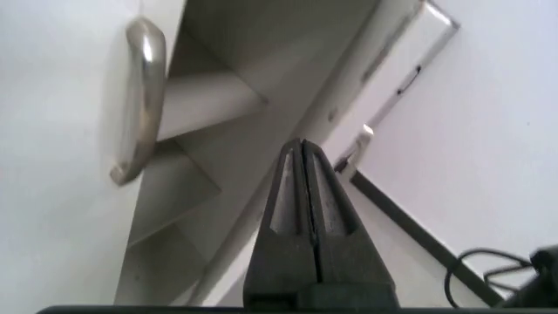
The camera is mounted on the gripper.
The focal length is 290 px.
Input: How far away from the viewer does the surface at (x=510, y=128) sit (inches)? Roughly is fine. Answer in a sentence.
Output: From the viewpoint of this photo, the surface at (x=510, y=128) is 28 in away.
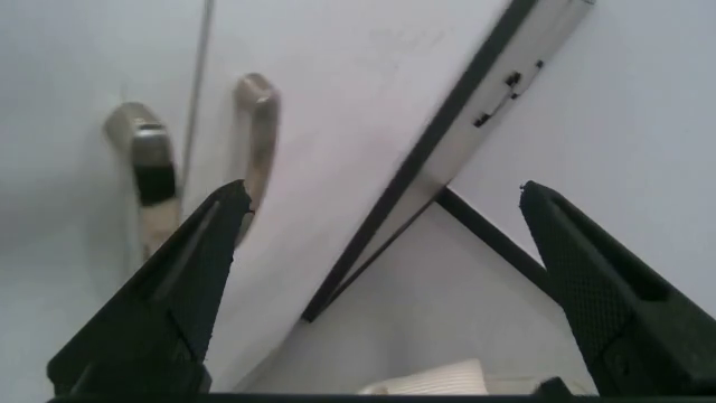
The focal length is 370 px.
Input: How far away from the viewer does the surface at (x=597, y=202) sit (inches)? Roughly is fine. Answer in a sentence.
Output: From the viewpoint of this photo, the surface at (x=597, y=202) is 36 in away.
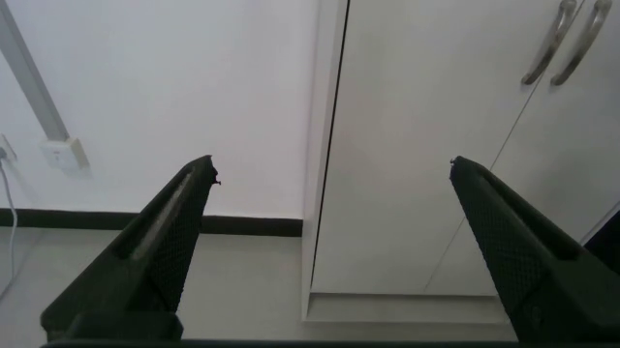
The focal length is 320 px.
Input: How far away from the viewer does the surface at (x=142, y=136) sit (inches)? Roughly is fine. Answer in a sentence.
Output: From the viewpoint of this photo, the surface at (x=142, y=136) is 25 in away.
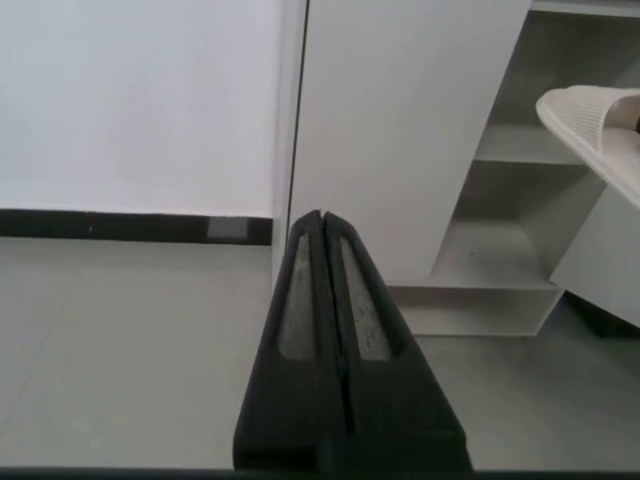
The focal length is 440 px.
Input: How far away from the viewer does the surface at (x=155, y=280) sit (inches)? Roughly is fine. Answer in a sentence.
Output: From the viewpoint of this photo, the surface at (x=155, y=280) is 28 in away.
